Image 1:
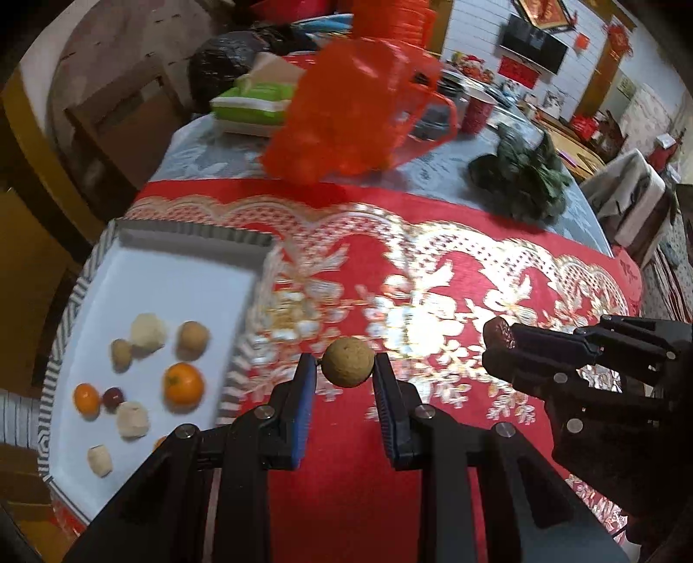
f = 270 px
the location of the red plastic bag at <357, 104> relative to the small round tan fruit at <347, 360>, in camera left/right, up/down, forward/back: 0.011 m right, 0.203 m up and 0.097 m forward
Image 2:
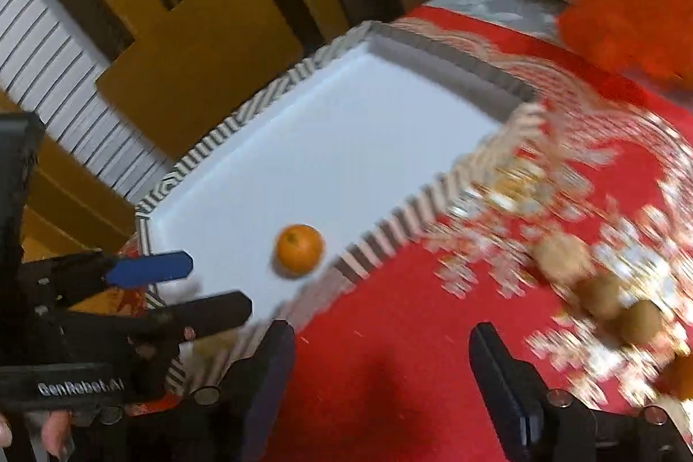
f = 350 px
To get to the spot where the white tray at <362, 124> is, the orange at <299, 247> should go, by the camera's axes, 0.035 m right, 0.105 m up and 0.079 m forward.
